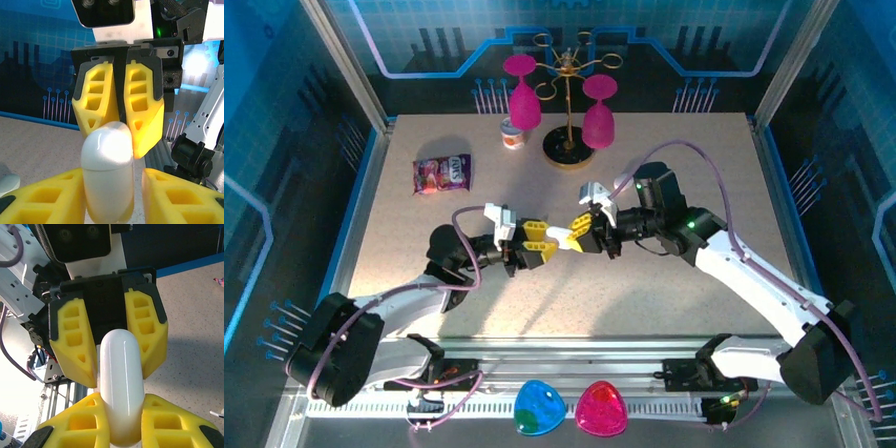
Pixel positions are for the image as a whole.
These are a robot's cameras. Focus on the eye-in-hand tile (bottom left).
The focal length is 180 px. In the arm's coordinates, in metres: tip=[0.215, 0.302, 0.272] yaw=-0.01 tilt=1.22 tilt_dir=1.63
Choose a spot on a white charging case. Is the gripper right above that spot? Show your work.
White charging case: pixel (120, 378)
Spot straight below the gripper: (125, 405)
Offset right in the image ≈ 0.001 m
Offset up in the image ≈ 0.005 m
Image right, in the arm's axes = (cos(yaw), sin(yaw)) = (cos(-0.01), sin(-0.01)) = (1.000, -0.010)
Image up, in the arm's axes = (-sin(yaw), cos(yaw)) = (0.010, 1.000)
Move = offset right * image right + offset up * image up = 0.001 * (1.000, -0.010) + 0.005 * (0.010, 1.000) = (0.001, 0.005) m
Goal = tip + move = (0.215, 0.302) + (0.001, 0.005) = (0.216, 0.307) m
Length of the move = sqrt(0.001^2 + 0.005^2) = 0.005 m
Lined up (within 0.02 m)? 0.005 < 0.02, so yes
